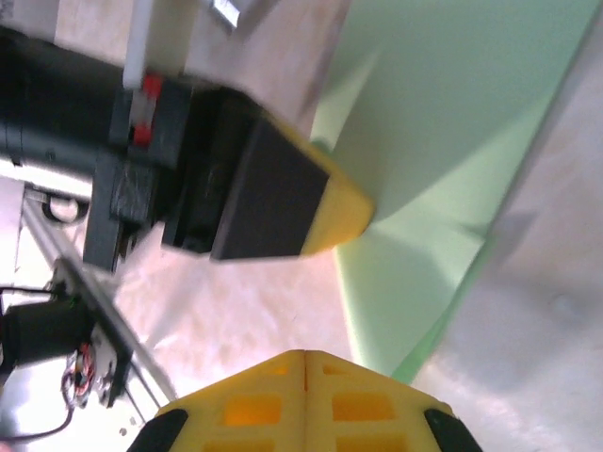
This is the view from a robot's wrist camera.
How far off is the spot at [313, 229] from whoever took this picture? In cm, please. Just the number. 14.4
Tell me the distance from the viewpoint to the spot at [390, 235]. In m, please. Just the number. 0.164
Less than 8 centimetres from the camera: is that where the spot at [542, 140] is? No.
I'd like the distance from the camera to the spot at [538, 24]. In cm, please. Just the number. 12.6
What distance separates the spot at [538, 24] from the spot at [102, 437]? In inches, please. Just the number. 18.7
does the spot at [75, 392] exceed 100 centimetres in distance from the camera No.
